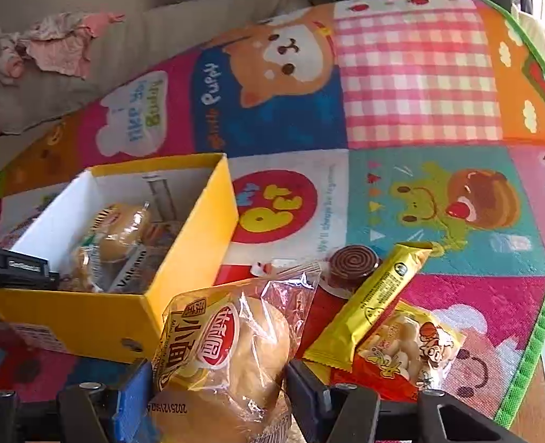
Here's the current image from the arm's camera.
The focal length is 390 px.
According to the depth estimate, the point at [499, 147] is 16.6 inches from the camera.
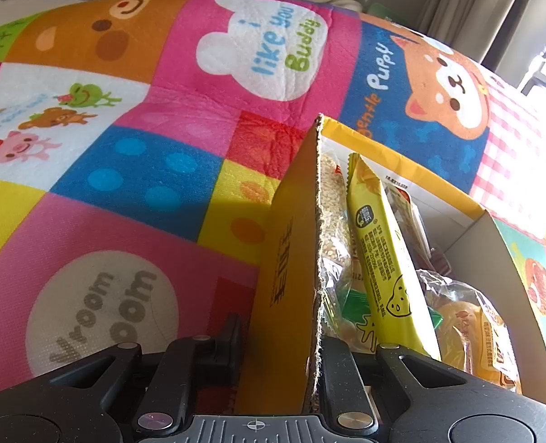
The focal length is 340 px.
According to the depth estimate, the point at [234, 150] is 11.1 inches from the camera.
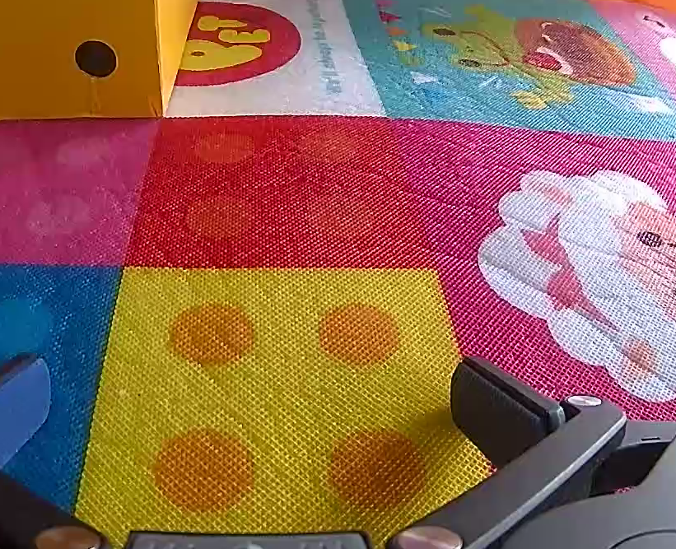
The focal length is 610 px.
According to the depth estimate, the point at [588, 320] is 7.5 inches from the camera.
